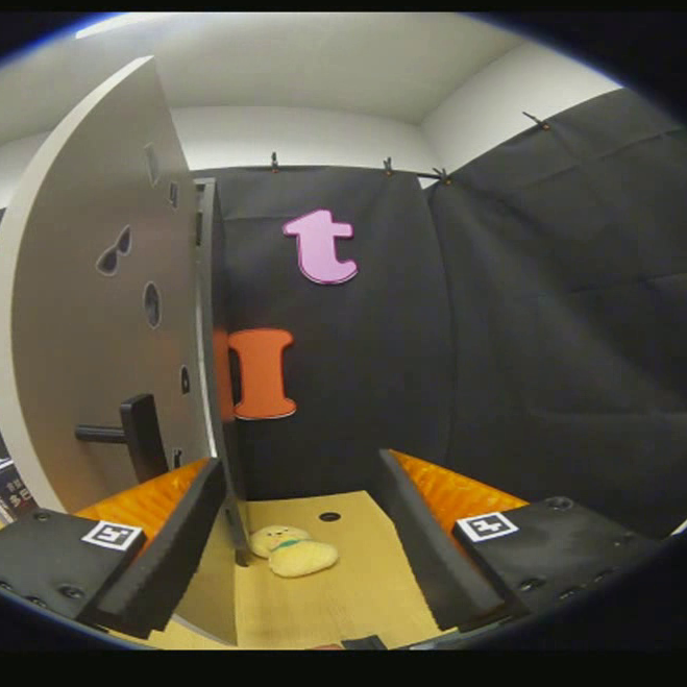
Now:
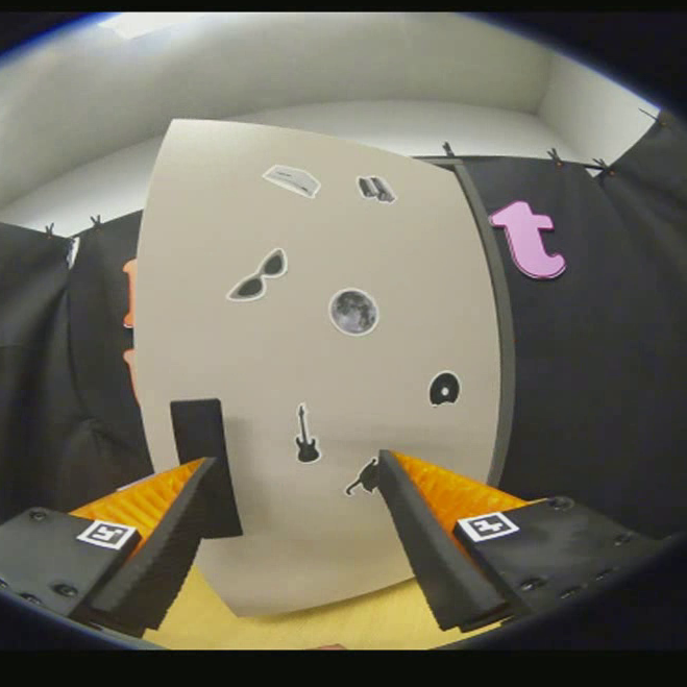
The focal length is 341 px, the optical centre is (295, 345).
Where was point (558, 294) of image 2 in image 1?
[343, 298]
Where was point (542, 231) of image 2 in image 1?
[338, 239]
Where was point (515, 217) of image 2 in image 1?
[312, 225]
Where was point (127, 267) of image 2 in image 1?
out of view
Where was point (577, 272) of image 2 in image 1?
[367, 278]
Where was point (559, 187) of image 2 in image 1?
[374, 196]
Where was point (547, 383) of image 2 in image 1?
[327, 379]
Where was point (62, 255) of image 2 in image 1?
out of view
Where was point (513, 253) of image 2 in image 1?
[300, 260]
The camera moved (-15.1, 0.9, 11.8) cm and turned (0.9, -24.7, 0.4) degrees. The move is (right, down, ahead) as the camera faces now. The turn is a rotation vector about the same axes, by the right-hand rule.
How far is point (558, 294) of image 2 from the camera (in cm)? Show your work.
Match in image 1: (343, 298)
Lens distortion: too large to triangulate
Estimated depth ≈ 64.4 cm
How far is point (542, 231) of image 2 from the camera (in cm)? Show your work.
Match in image 1: (338, 239)
Lens distortion: too large to triangulate
Estimated depth ≈ 65.9 cm
